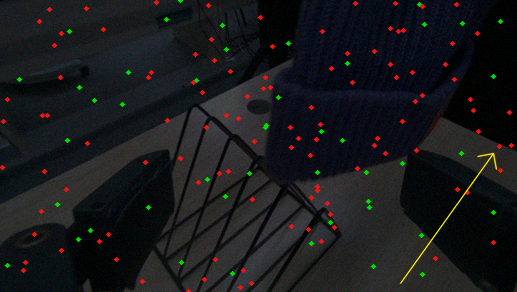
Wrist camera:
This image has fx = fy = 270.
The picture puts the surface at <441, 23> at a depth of 0.127 m.
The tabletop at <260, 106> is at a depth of 0.533 m.
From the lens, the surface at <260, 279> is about 0.311 m away.
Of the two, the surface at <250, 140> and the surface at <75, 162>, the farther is the surface at <75, 162>.
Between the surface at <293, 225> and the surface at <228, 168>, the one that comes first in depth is the surface at <293, 225>.
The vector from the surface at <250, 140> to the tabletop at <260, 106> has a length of 0.098 m.
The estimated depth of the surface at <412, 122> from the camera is 0.142 m.
